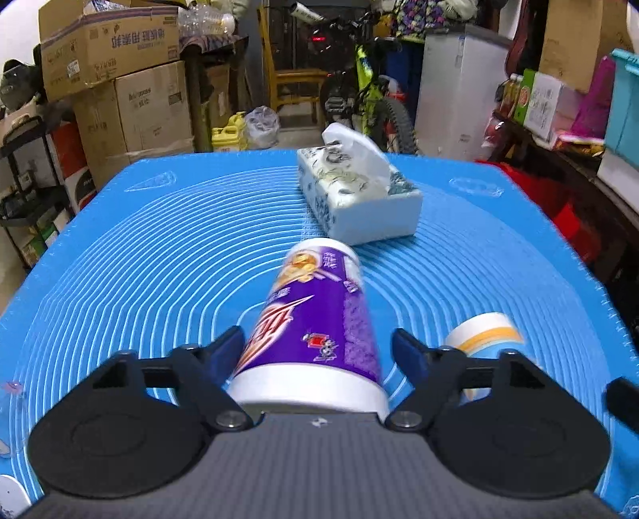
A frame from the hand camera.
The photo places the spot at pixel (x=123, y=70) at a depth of sixty centimetres.
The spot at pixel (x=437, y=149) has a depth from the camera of one hundred thirty-nine centimetres.
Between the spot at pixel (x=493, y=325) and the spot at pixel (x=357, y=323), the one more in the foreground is the spot at pixel (x=357, y=323).
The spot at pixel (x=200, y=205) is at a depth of thirty-three centimetres.
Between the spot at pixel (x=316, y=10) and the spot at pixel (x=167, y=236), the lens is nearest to the spot at pixel (x=167, y=236).
